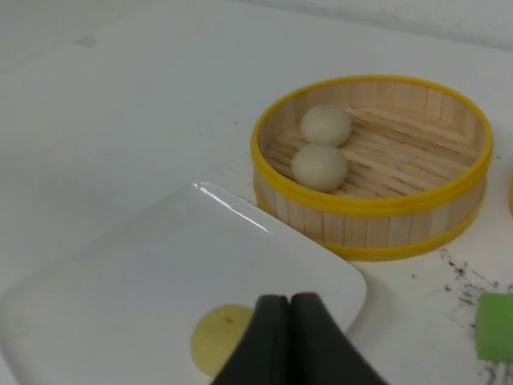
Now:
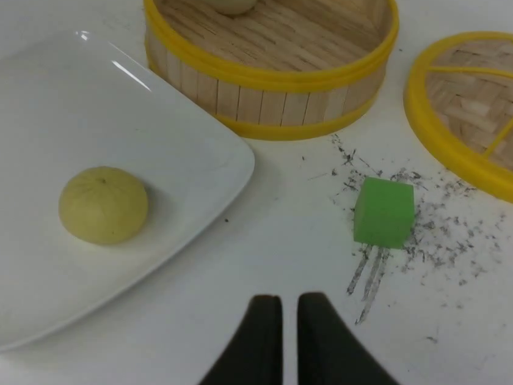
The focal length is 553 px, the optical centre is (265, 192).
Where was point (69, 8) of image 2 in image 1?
[188, 162]
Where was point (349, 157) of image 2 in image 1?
[461, 271]
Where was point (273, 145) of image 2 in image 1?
[383, 266]
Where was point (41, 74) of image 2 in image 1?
[169, 223]
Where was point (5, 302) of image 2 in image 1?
out of view
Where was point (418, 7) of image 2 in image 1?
[509, 113]
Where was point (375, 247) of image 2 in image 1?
[502, 364]
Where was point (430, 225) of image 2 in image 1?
out of view
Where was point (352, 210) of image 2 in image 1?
[472, 327]
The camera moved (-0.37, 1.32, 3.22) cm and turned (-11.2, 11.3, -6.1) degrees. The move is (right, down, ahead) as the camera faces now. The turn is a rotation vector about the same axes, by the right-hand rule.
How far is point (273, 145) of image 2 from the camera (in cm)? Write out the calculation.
Match in image 1: (383, 266)
Lens distortion: small
Without the rotation = (383, 266) rotated by (11.2, -11.3, 6.1) degrees = (269, 163)
Disparity in y = 163 - 145 = 18 px
Pixels from centre = 163 - 192 = -29 px
Depth = (focal length · move down - pixels from centre · move ahead) / disparity = (553 · 1.32 - (-29) · 3.22) / 18 = (729.96 - (-93.38)) / 18 = 823.34 / 18 = 45.7 cm
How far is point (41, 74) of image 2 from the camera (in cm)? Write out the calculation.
Match in image 1: (169, 223)
Lens distortion: small
Without the rotation = (169, 223) rotated by (11.2, -11.3, 6.1) degrees = (52, 96)
Disparity in y = 96 - 74 = 22 px
Pixels from centre = 96 - 192 = -96 px
Depth = (focal length · move down - pixels from centre · move ahead) / disparity = (553 · 1.32 - (-96) · 3.22) / 22 = (729.96 - (-309.12)) / 22 = 1039.08 / 22 = 47.2 cm
